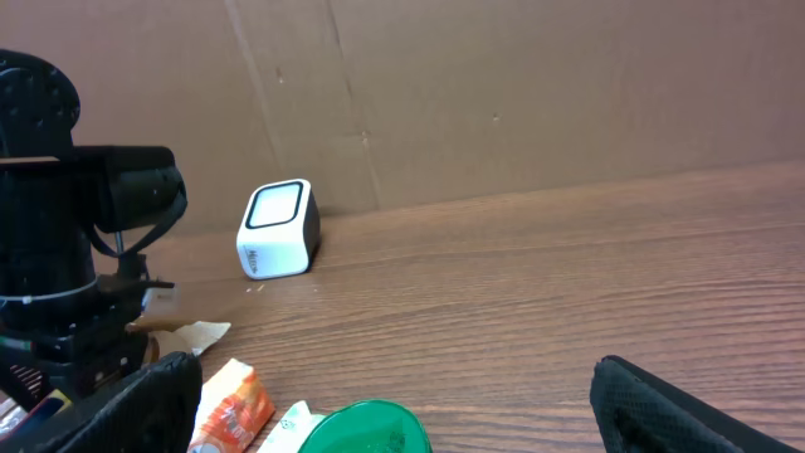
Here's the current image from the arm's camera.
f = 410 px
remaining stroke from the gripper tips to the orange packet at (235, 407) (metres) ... 0.137
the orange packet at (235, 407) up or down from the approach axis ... down
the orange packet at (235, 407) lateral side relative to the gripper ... left
